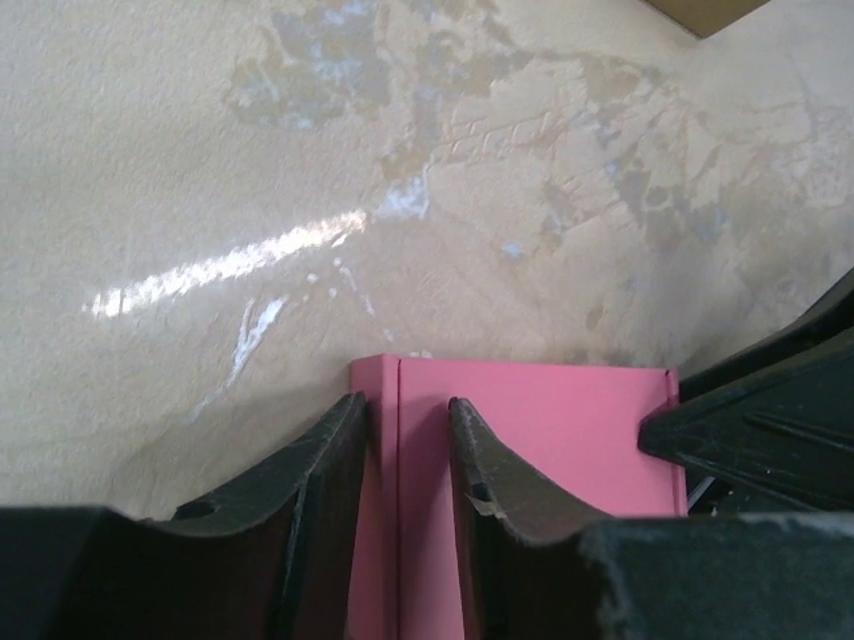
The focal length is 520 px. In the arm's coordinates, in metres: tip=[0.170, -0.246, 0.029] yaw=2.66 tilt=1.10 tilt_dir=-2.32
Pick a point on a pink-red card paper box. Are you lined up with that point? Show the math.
Pink-red card paper box: pixel (570, 419)
Going straight down, the gripper lands at: (406, 410)
Offset right in the image ≈ 0.060 m
Offset up in the image ≈ -0.003 m
Image right, in the arm's axes = (cos(yaw), sin(yaw)) = (cos(2.66), sin(2.66)) = (-0.886, 0.463)
Image up, in the arm's axes = (-sin(yaw), cos(yaw)) = (-0.463, -0.886)
Move = offset right * image right + offset up * image up = 0.060 * (-0.886, 0.463) + (-0.003) * (-0.463, -0.886) = (-0.052, 0.030) m
Target = tip + move = (0.170, -0.246) + (-0.052, 0.030) = (0.118, -0.216) m
Length of the move = sqrt((-0.052)^2 + 0.030^2) = 0.060 m
Lined up (within 0.02 m)? 0.060 >= 0.02, so no
